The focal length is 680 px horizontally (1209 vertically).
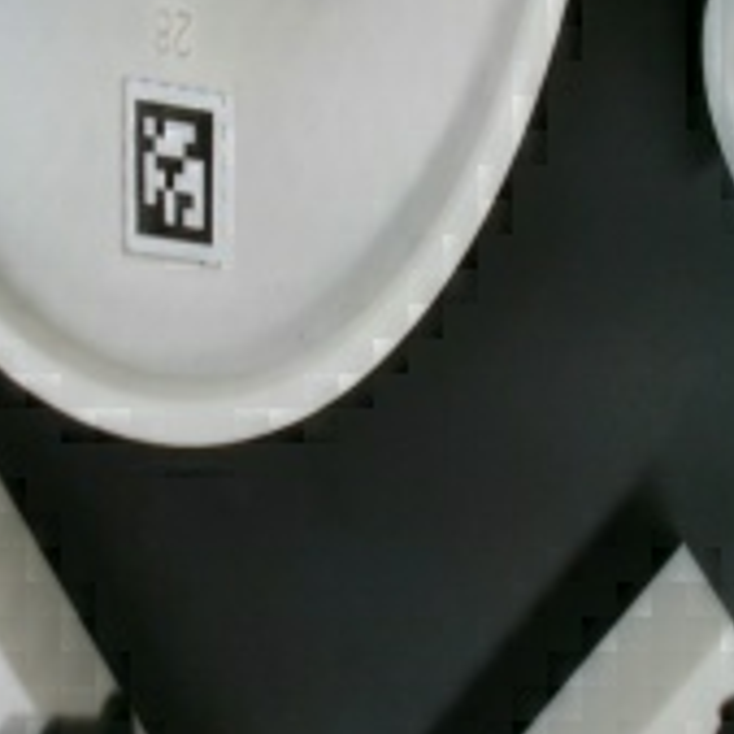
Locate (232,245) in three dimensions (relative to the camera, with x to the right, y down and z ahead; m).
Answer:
(-0.036, -0.018, 0.185)

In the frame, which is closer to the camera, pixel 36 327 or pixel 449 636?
pixel 36 327

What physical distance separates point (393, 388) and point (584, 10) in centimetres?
7.7

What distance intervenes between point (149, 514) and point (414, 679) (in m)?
0.084

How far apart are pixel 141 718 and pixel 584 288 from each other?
15.0 centimetres

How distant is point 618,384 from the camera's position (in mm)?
197

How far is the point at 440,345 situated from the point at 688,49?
7.9cm

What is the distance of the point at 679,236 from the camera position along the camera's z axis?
0.629ft

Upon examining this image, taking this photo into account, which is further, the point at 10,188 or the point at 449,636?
the point at 449,636

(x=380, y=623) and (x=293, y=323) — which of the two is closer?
(x=293, y=323)

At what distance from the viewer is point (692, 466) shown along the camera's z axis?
0.664 ft

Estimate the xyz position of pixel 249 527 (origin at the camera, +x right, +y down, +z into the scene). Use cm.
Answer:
(-3.4, 2.7, 20.1)

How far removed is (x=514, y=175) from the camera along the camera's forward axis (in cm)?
18.8

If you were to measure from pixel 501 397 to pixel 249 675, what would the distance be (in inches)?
3.51

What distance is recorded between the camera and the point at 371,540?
0.203m

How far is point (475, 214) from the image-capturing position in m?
0.179

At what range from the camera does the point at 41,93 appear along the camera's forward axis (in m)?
0.175

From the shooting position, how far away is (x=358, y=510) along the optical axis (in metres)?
0.201

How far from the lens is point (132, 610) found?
8.01 inches

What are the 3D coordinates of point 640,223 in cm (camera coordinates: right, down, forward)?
(7.6, -2.2, 19.1)

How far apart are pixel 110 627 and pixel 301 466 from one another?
63 mm
